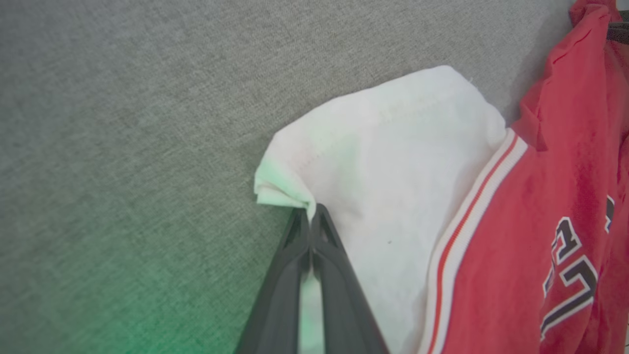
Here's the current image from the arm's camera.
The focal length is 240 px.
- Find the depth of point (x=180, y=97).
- 100 mm
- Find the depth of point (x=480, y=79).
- 161 mm
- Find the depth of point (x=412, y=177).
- 129 mm
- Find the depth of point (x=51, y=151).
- 84 mm
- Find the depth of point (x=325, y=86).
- 122 mm
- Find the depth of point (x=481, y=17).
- 174 mm
